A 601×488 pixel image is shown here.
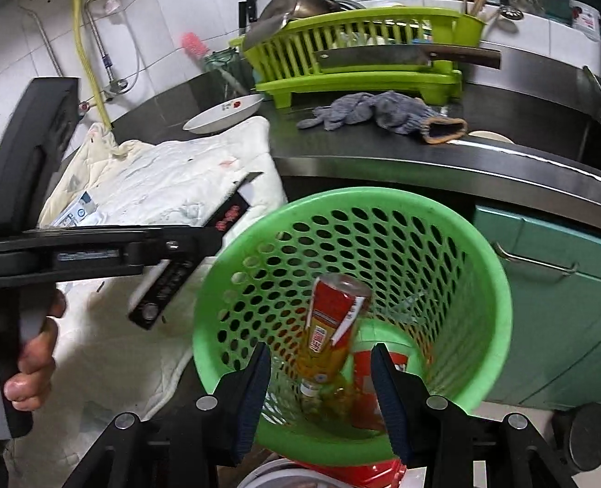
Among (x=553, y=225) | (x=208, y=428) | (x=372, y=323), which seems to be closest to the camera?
(x=208, y=428)

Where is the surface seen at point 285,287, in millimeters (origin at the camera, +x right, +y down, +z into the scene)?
(-19, 53, 350)

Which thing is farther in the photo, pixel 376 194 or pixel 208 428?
pixel 376 194

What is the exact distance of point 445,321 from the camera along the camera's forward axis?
28.3 centimetres

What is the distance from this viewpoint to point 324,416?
31.2 cm

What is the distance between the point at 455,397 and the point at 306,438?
98 mm

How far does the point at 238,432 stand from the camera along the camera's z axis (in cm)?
6.5

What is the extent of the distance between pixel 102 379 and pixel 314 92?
621 mm

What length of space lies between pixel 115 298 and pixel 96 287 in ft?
0.100

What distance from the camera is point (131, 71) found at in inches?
24.41

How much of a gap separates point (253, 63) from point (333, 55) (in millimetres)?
181

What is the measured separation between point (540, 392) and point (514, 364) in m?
0.189

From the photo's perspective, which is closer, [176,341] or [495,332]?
[495,332]

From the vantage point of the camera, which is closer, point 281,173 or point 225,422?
point 225,422

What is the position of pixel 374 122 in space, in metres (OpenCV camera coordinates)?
(0.102, -0.177, 0.373)

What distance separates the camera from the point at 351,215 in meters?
0.322

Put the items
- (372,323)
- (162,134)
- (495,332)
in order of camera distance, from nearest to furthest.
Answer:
(495,332) → (372,323) → (162,134)

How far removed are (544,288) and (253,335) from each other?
1.299 ft

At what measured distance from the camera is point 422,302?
33.4 cm

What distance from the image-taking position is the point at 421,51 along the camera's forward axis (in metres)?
0.324

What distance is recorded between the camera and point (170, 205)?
32.4 cm

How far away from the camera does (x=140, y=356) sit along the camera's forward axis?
25.2 centimetres

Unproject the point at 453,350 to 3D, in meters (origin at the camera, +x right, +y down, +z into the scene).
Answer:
(0.160, 0.108, 0.249)
